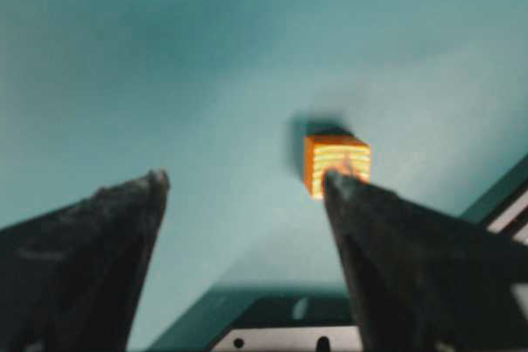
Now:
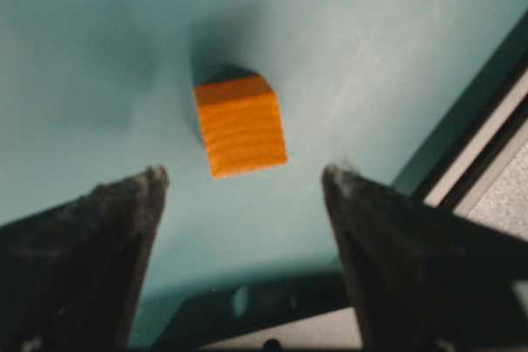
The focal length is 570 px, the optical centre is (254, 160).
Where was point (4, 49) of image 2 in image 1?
[184, 79]
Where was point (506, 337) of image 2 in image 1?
on the gripper
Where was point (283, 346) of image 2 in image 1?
[331, 347]
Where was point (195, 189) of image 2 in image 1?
[287, 210]
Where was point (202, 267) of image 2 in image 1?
[277, 274]
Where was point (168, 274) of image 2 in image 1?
[250, 274]
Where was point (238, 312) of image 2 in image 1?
[296, 318]
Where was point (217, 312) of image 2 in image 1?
[279, 315]
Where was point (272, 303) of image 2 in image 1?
[324, 318]
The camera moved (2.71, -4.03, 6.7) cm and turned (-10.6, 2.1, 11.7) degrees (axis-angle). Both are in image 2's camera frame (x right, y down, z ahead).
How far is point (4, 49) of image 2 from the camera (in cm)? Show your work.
In image 1: (184, 79)
Lens distortion: small
With the camera's turn undone = (184, 79) rotated by (10.6, -2.1, -11.7) degrees = (132, -14)
Shift in x = 132 - 4 = 128 px
Pixels from centre = 132 - 254 = -122 px
Depth = (focal length * move right - pixels from centre * move ahead) / shift = (570 * 2.71 - (-122) * 6.7) / 128 = (1544.7 - (-817.4)) / 128 = 2362.1 / 128 = 18.5 cm
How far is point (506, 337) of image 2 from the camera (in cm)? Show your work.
In image 1: it moves with the camera, so can't triangulate
Depth ≈ 7.8 cm
